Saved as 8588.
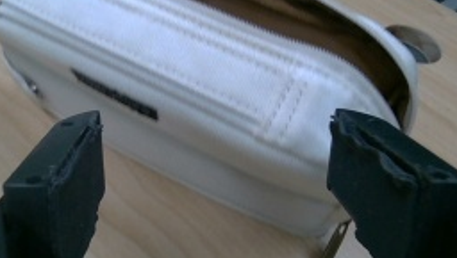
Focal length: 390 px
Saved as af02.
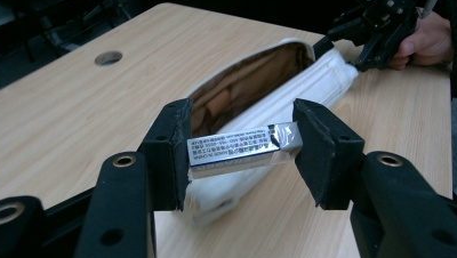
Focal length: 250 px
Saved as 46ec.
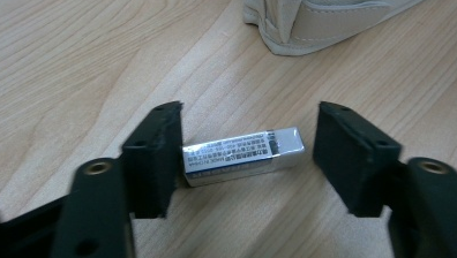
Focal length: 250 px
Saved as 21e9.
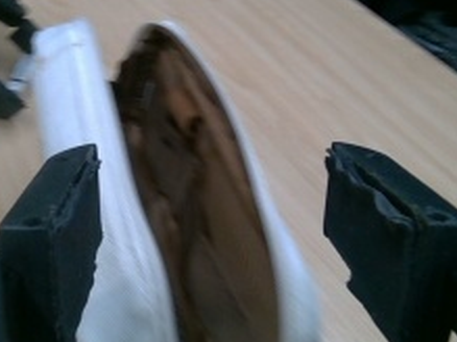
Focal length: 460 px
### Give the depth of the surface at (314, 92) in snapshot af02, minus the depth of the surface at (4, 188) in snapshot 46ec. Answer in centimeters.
10.6 centimetres

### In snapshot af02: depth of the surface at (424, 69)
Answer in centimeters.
38.9 centimetres

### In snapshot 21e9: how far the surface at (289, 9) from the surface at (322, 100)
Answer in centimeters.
15.5 centimetres

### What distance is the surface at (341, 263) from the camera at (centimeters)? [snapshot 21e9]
30.6 centimetres

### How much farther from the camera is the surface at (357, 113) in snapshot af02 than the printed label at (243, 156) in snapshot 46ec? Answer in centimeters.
24.0 centimetres

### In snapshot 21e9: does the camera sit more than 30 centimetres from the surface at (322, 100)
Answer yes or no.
Yes

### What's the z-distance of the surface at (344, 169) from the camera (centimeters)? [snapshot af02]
7.5 centimetres

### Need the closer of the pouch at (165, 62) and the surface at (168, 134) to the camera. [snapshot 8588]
The pouch at (165, 62)

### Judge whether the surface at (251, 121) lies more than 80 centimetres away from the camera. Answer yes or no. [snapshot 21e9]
No

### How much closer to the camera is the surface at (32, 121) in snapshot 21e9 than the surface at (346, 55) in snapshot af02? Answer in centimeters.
11.3 centimetres

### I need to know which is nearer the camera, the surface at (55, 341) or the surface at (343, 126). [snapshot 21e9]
The surface at (55, 341)

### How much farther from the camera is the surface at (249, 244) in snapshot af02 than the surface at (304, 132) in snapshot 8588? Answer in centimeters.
8.7 centimetres

